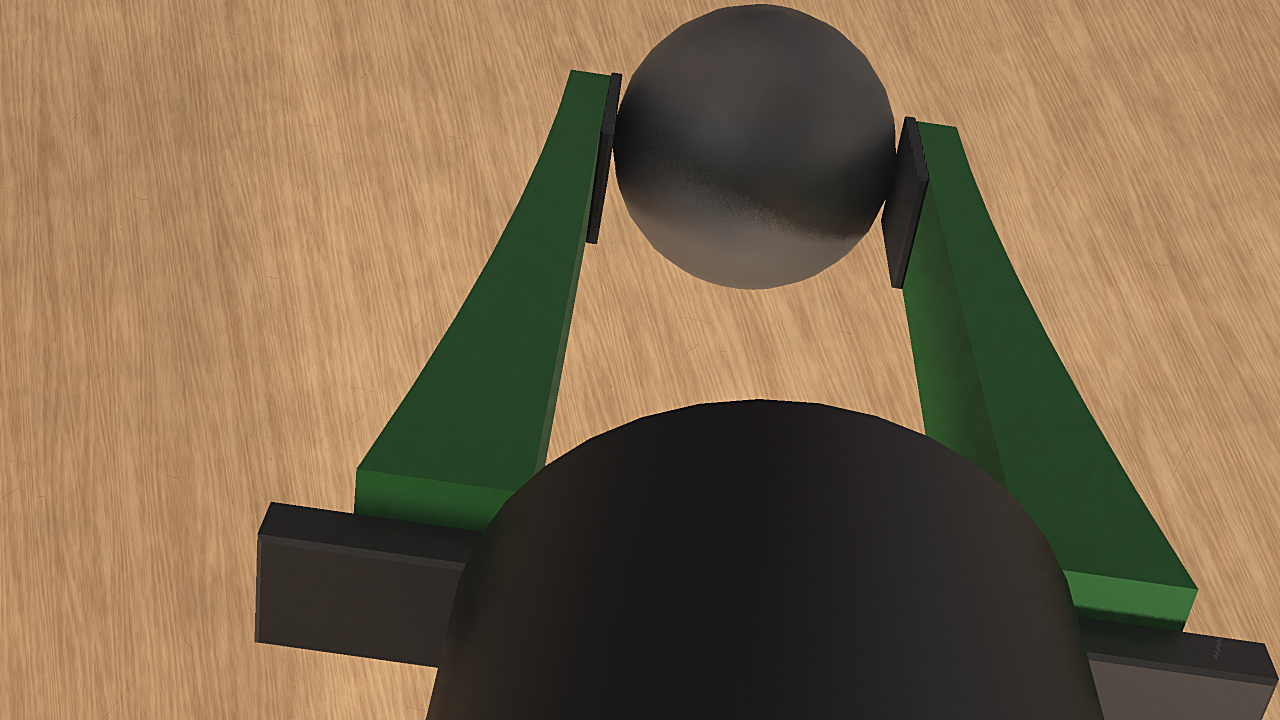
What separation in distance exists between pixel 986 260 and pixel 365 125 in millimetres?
1410

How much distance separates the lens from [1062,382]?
188 millimetres

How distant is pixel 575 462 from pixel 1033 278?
1.39m

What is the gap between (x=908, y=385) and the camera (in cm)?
142.8

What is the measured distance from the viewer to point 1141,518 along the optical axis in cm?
16.6

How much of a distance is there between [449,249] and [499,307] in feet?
4.37

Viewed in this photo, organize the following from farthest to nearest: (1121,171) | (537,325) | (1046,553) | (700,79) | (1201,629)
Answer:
(1121,171) → (1201,629) → (700,79) → (537,325) → (1046,553)

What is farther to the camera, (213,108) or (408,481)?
(213,108)

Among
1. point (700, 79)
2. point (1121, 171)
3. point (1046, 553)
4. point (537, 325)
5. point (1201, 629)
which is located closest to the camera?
point (1046, 553)

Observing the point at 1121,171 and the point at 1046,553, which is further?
the point at 1121,171

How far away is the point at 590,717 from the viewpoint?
11.2cm

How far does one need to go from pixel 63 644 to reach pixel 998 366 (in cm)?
125.5

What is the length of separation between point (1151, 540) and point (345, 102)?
148.8cm

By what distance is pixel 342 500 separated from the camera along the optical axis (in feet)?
4.54

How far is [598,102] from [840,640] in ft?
0.46

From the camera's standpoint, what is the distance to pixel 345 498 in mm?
1384

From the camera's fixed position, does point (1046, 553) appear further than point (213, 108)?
No

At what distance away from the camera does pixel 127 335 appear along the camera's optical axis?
57.72 inches

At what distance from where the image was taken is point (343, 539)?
153mm

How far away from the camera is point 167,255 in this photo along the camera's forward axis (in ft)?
4.95

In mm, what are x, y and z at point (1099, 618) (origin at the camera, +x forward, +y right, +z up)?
(158, 43, -24)

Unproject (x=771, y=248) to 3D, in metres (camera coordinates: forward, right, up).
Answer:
(0.245, 0.019, 0.016)

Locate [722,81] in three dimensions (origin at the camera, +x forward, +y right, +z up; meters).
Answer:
(0.239, 0.012, 0.039)
